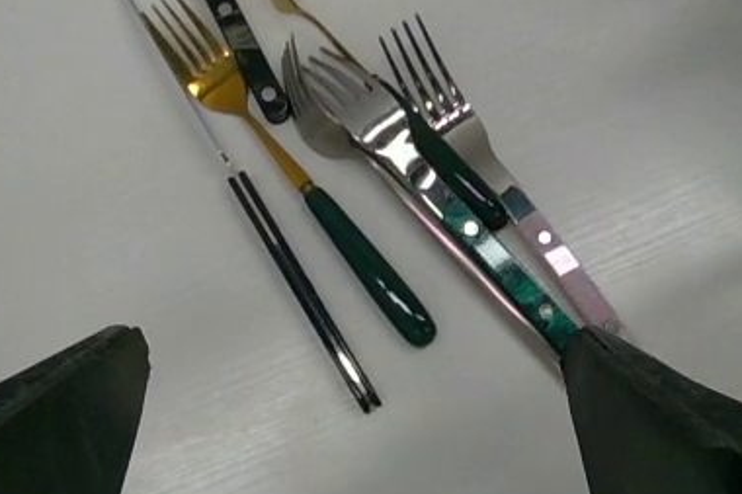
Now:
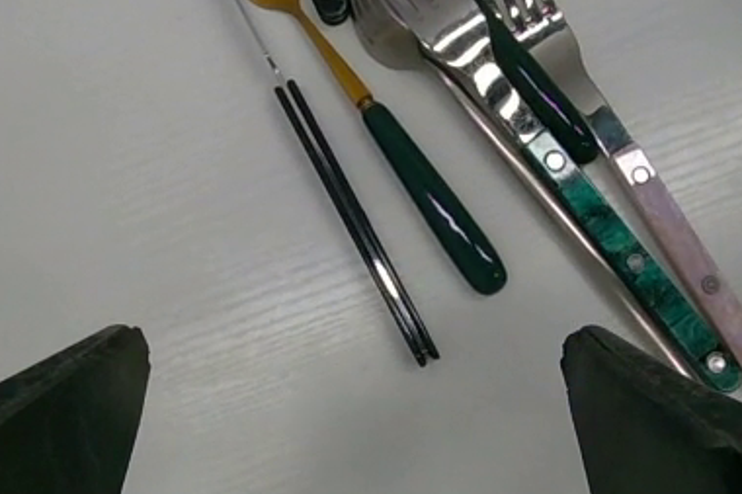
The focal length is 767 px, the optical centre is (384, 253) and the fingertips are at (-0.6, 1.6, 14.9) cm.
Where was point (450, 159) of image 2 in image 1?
[381, 232]
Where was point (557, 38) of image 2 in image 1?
[467, 125]
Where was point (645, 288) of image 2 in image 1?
[555, 332]
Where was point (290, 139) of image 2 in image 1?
[242, 222]
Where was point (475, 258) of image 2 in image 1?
[408, 316]
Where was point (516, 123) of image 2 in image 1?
[436, 199]
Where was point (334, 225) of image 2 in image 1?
[284, 294]
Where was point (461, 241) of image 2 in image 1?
[395, 302]
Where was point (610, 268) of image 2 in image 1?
[524, 318]
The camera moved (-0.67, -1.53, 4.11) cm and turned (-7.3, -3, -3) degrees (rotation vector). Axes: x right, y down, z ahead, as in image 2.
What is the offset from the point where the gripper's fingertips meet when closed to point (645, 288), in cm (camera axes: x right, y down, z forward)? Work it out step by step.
Same point in image 1: (555, 332)
Lens distortion: small
With the camera's turn undone = (555, 332) rotated by (7.3, 3, 3) degrees = (595, 244)
Disparity in x = 595 - 645 = -50 px
Pixels from centre = 595 - 384 = 211 px
Depth = (focal length * move right - pixels from centre * move ahead) / disparity = (767 * (-0.67) - 211 * 4.11) / (-50) = (-513.89 - 867.21) / (-50) = -1381.1 / (-50) = 27.6 cm
Right of the camera = (x - centre x) * depth / focal length = (645 - 384) * 27.6 / 767 = 9.4 cm
Down from the camera = (y - centre y) * depth / focal length = (288 - 253) * 27.6 / 767 = 1.3 cm
Offset = (right, down, depth) - fingertips = (9.4, 1.3, 27.6) - (-0.6, 1.6, 14.9) = (10.0, -0.3, 12.7) cm
Between the fingers? no
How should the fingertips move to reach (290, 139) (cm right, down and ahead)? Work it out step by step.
Same point in image 1: (242, 222)
Lens distortion: small
With the camera's turn undone = (242, 222) rotated by (7.3, 3, 3) degrees = (286, 117)
Disparity in y = 117 - 139 = -22 px
Pixels from centre = 117 - 253 = -136 px
Depth = (focal length * move down - pixels from centre * move ahead) / disparity = (767 * (-1.53) - (-136) * 4.11) / (-22) = (-1173.51 - (-558.96)) / (-22) = -614.55 / (-22) = 27.9 cm
Right of the camera = (x - centre x) * depth / focal length = (290 - 384) * 27.9 / 767 = -3.4 cm
Down from the camera = (y - centre y) * depth / focal length = (139 - 253) * 27.9 / 767 = -4.1 cm
Offset = (right, down, depth) - fingertips = (-3.4, -4.1, 27.9) - (-0.6, 1.6, 14.9) = (-2.8, -5.7, 13.0) cm
Between the fingers? no
